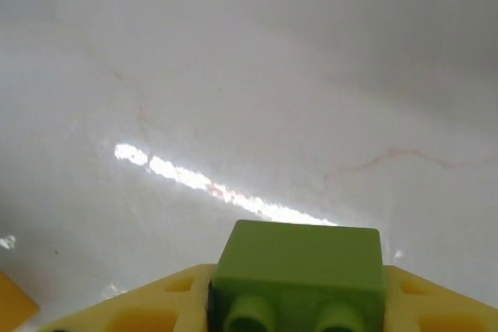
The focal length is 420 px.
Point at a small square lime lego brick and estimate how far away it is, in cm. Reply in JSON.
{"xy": [298, 289], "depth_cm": 7.4}
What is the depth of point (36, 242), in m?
0.218
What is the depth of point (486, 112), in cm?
15.0
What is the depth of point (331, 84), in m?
0.160
